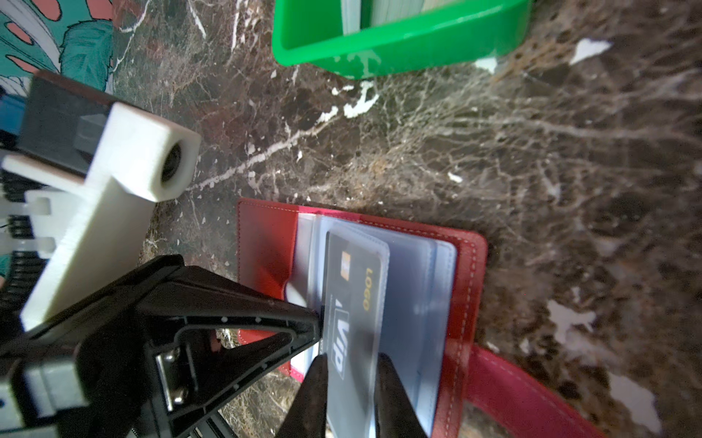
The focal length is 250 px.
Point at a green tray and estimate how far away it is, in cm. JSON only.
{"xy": [332, 50], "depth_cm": 8.5}
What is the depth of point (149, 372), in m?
0.103
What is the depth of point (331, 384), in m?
0.127
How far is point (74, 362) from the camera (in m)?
0.075
